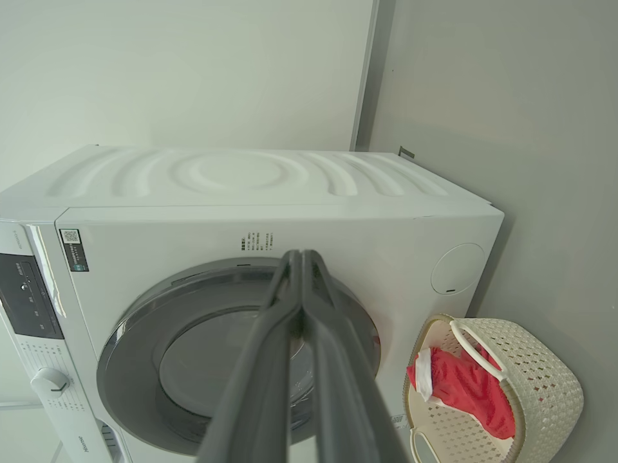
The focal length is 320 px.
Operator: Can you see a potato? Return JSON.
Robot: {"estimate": false}
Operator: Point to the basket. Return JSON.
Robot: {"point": [548, 380]}
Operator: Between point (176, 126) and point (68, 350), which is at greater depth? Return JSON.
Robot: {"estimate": "point (176, 126)"}
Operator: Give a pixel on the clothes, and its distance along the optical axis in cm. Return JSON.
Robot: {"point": [468, 386], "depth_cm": 49.2}
